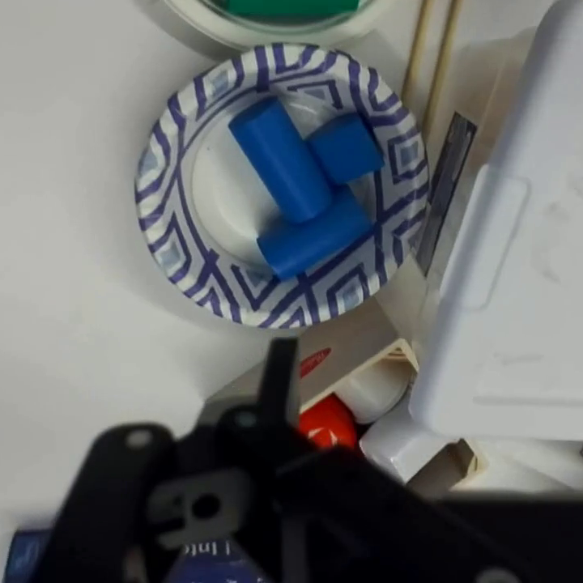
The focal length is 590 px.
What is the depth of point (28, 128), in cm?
28.4
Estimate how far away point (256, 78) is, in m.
0.278
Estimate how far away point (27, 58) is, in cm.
27.2
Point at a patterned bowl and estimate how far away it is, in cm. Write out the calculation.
Location: (160, 182)
Opposite edges: (152, 258), (414, 117)
Size in pixels = sqrt((414 - 152)^2 + (258 - 117)^2) = 298 px
Physical size ≈ 14.7 cm
Depth = focal length * physical size / size in pixels = 590 * 14.7 / 298 = 29.1 cm
